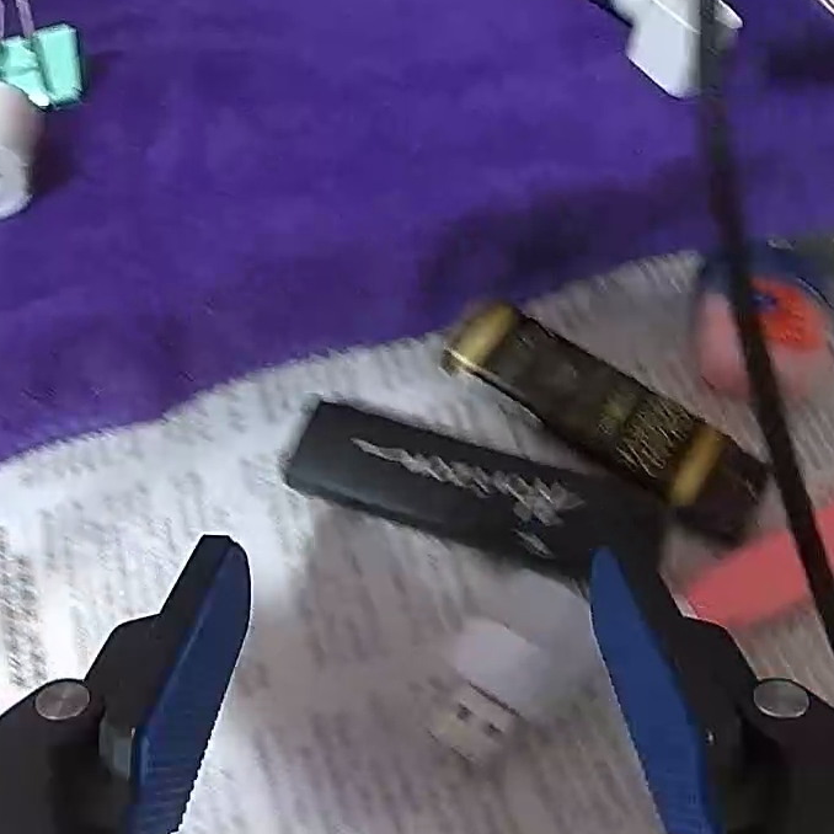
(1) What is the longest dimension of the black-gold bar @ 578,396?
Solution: 7.8 cm
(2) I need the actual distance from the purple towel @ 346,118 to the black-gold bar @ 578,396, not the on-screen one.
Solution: 11.4 cm
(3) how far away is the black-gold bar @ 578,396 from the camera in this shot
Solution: 16.3 cm
